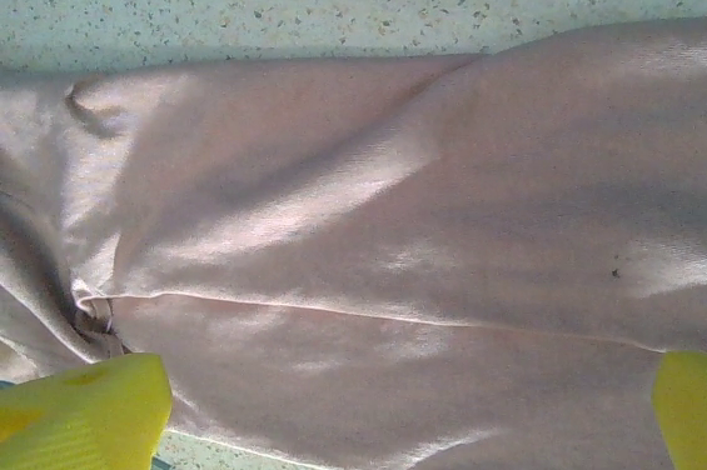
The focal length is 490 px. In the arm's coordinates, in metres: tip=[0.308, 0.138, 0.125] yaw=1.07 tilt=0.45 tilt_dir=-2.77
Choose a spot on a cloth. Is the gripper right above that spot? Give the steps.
Cloth: at (421, 271)
Going straight down, the gripper lands at: (506, 235)
Offset right in the image ≈ -0.037 m
Offset up in the image ≈ -0.020 m
Image right, in the arm's axes = (cos(yaw), sin(yaw)) = (cos(1.07), sin(1.07)) = (0.480, 0.877)
Image up, in the arm's axes = (-sin(yaw), cos(yaw)) = (-0.877, 0.480)
Move = offset right × image right + offset up × image up = -0.037 × (0.480, 0.877) + (-0.020) × (-0.877, 0.480) = (0.000, -0.042) m
Target = tip + move = (0.308, 0.138) + (0.000, -0.042) = (0.308, 0.096) m
Distance to move = √(0.000² + (-0.042)²) = 0.042 m
Lined up (within 0.02 m)? 0.042 ≥ 0.02, so no
